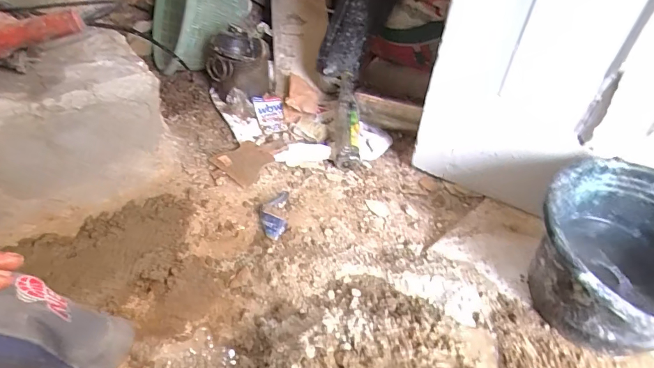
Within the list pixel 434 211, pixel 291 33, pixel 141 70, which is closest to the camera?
pixel 141 70

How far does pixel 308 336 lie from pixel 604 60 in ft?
2.069

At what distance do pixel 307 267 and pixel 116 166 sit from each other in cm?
42.6

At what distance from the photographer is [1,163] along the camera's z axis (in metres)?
0.645

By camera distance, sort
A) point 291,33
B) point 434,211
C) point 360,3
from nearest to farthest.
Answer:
point 434,211
point 360,3
point 291,33

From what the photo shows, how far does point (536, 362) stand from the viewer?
0.576 meters

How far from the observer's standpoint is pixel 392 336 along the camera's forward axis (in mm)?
590

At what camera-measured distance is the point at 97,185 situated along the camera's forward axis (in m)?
0.773

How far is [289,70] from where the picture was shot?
3.784 feet

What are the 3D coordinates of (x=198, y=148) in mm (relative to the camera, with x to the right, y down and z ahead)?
(-305, -83, 945)

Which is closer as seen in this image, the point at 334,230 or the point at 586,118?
the point at 586,118

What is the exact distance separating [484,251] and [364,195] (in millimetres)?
262

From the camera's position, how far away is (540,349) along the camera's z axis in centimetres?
60.7

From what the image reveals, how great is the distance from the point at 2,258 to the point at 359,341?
1.504ft

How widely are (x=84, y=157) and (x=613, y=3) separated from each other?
36.17 inches

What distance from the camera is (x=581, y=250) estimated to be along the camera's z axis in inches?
27.14

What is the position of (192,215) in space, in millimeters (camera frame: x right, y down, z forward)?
(-274, 64, 811)

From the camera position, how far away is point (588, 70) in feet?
2.131

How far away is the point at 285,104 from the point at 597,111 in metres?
0.687

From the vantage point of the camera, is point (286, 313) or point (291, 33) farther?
point (291, 33)

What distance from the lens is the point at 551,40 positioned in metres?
0.633

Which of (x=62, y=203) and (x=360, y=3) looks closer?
(x=62, y=203)

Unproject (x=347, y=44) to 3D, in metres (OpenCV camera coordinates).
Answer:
(0.049, -0.334, 0.959)
